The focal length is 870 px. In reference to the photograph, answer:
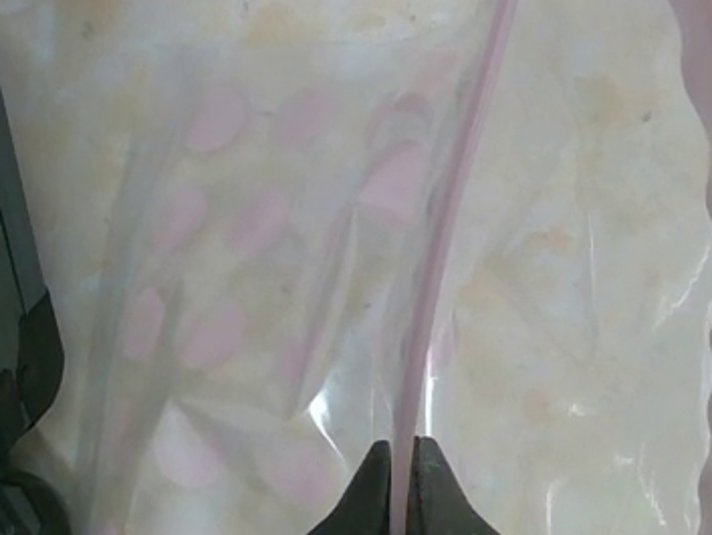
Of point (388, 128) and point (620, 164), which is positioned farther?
point (388, 128)

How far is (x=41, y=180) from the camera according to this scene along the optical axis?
0.359 metres

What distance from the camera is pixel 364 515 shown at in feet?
0.348

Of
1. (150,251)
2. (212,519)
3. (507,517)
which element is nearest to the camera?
(507,517)

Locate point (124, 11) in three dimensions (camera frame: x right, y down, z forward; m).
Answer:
(-0.092, -0.101, 0.363)

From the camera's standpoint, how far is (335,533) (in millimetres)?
100

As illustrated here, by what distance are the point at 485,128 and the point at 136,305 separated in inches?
5.86

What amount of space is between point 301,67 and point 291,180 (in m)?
0.044

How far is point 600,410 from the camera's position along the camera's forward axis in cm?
29.9

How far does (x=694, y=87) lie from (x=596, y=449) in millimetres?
133

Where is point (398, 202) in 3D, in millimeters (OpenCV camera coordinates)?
(16, -23, 326)

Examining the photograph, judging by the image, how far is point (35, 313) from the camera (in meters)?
0.282

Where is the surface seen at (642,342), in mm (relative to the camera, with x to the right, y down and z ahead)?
(101, 26, 300)

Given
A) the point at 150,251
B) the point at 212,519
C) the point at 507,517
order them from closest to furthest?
the point at 507,517, the point at 212,519, the point at 150,251

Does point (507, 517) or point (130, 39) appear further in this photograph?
point (130, 39)

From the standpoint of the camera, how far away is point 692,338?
29.6cm

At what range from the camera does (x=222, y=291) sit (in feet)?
1.102

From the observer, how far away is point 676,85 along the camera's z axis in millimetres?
311

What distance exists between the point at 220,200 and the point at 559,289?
0.436ft

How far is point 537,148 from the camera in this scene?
1.040 ft

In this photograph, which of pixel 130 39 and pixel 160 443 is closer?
pixel 160 443

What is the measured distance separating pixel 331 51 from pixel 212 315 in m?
0.110

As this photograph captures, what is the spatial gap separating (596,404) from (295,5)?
190mm
